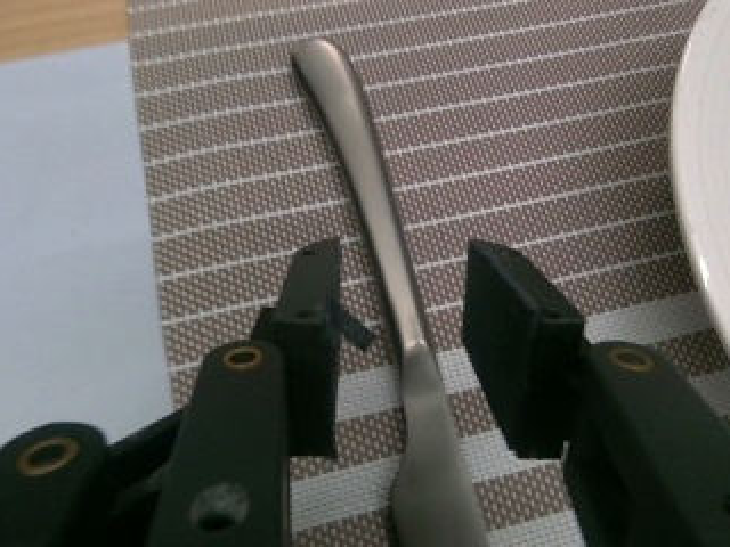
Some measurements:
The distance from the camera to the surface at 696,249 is 11 centimetres.
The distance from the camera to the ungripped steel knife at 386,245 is 14 centimetres.
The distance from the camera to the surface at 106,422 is 13 centimetres.
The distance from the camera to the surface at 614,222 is 15 centimetres.
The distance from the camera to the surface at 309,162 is 15 centimetres.
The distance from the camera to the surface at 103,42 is 17 centimetres.
